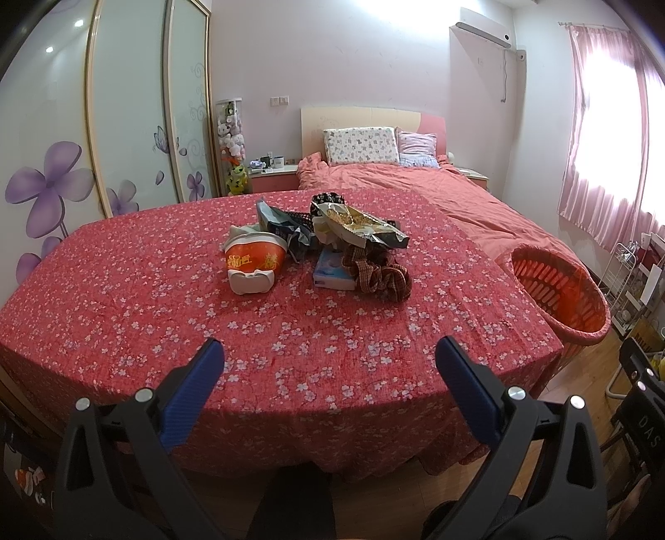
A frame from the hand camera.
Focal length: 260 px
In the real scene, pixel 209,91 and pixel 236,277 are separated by 243 centimeters, point to point.
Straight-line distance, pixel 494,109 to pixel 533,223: 194 centimeters.
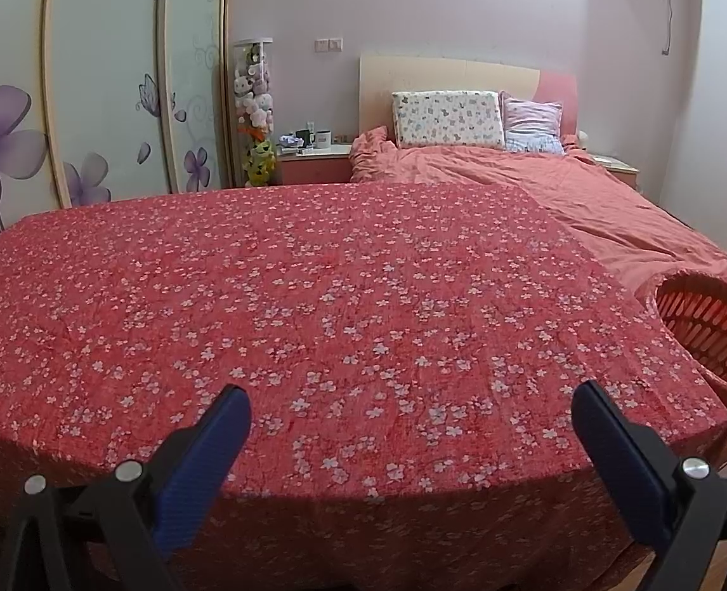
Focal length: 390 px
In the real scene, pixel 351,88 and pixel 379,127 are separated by 36 centimeters, point to point.
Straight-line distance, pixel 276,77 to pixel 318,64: 27 centimeters.
